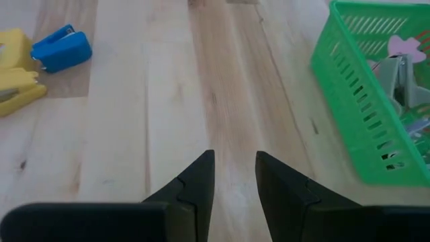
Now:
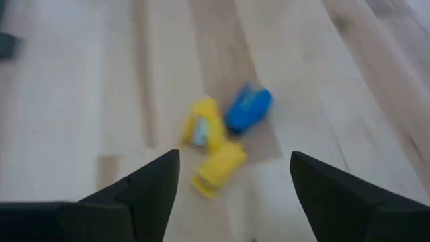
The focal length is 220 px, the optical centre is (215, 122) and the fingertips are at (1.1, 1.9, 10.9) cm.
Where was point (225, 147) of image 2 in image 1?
[9, 70]
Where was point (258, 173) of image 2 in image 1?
[54, 106]
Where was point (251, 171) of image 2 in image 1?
[47, 103]
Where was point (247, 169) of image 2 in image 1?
[44, 100]
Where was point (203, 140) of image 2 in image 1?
out of view
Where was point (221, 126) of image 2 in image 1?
[20, 55]
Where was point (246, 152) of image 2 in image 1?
[43, 83]
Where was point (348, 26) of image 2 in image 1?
[199, 2]
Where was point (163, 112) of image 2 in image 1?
out of view
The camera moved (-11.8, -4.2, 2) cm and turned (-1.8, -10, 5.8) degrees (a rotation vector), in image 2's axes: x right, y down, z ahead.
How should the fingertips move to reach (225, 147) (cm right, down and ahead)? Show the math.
In image 1: (9, 70)
Lens distortion: small
Corrected for the turn = (9, 70) rotated by (1.8, 10, -5.8) degrees = (67, 87)
Disparity in x = 67 - 225 = -158 px
Pixels from centre = 67 - 215 = -148 px
Depth = (focal length * move right - pixels from centre * move ahead) / disparity = (220 * (-11.8) - (-148) * 2) / (-158) = (-2596 - (-296)) / (-158) = -2300 / (-158) = 14.6 cm
Right of the camera = (x - centre x) * depth / focal length = (225 - 215) * 14.6 / 220 = 0.7 cm
Down from the camera = (y - centre y) * depth / focal length = (147 - 122) * 14.6 / 220 = 1.7 cm
From the fingertips = (right, down, depth) - fingertips = (0.7, 1.7, 14.6) - (1.1, 1.9, 10.9) = (-0.4, -0.2, 3.7) cm
Between the fingers? no
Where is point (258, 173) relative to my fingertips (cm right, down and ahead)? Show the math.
In image 1: (54, 106)
Lens distortion: small
Corrected for the turn = (54, 106) rotated by (1.8, 10, -5.8) degrees = (106, 114)
Disparity in x = 106 - 258 = -152 px
Pixels from centre = 106 - 215 = -109 px
Depth = (focal length * move right - pixels from centre * move ahead) / disparity = (220 * (-11.8) - (-109) * 2) / (-152) = (-2596 - (-218)) / (-152) = -2378 / (-152) = 15.6 cm
Right of the camera = (x - centre x) * depth / focal length = (258 - 215) * 15.6 / 220 = 3.0 cm
Down from the camera = (y - centre y) * depth / focal length = (173 - 122) * 15.6 / 220 = 3.6 cm
From the fingertips = (right, down, depth) - fingertips = (3.0, 3.6, 15.6) - (1.1, 1.9, 10.9) = (1.9, 1.7, 4.7) cm
Between the fingers? no
